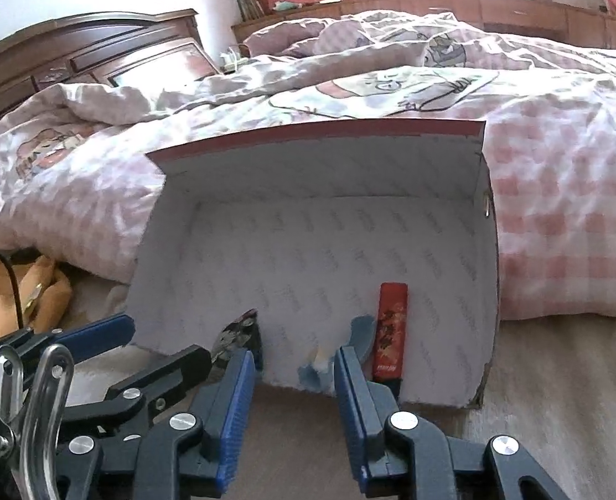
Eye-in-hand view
Input: 91 cm: is point (x=68, y=256) farther than that from the camera?
Output: no
Input: Measure point (x=173, y=380) to point (x=68, y=256), straight line. Roughly is fine.
Output: 39 cm
Input: distance camera point (x=173, y=380)
Roughly is fine.
Output: 12 cm
